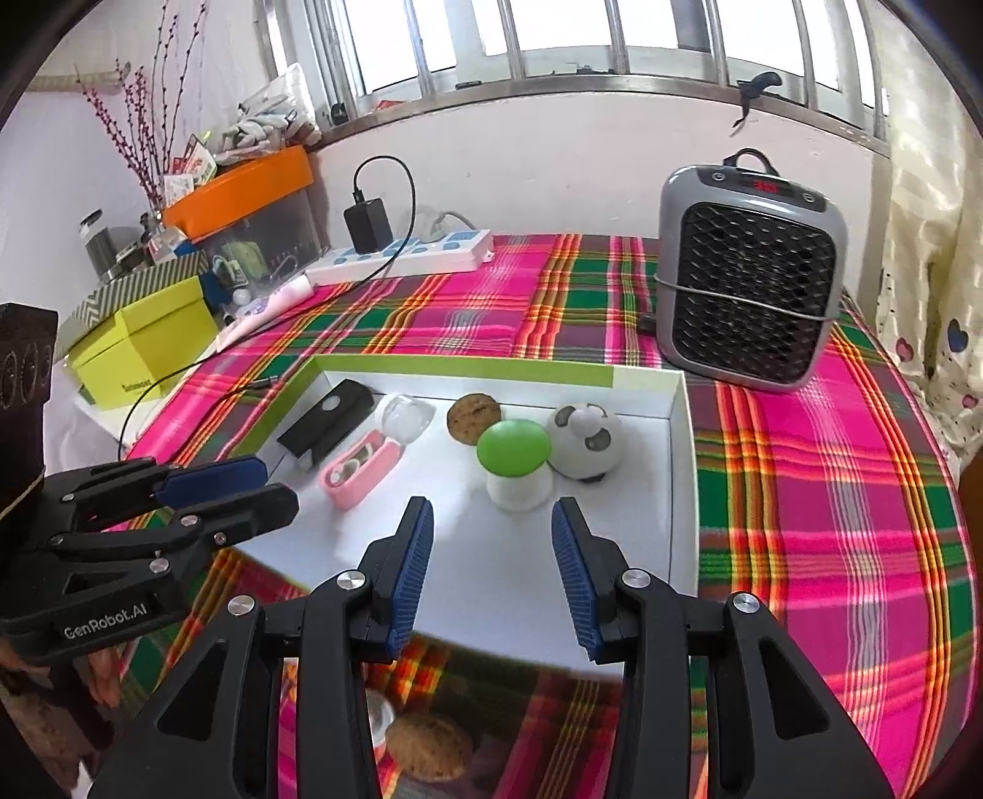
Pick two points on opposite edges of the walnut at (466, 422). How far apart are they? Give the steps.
Actual span ≈ 3.0 cm
Endpoints: (452, 436), (492, 397)
Span in the image = √((492 − 452)² + (436 − 397)²) = 56 px
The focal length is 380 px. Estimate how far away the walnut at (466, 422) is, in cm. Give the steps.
Distance = focal length × actual span ÷ span in the image = 380 × 3.0 ÷ 56 = 20.4 cm
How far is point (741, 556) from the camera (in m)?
0.136
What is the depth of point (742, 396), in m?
0.199
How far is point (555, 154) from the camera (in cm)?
42.2
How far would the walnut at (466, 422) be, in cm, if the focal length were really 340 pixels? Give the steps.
Distance = focal length × actual span ÷ span in the image = 340 × 3.0 ÷ 56 = 18.2 cm
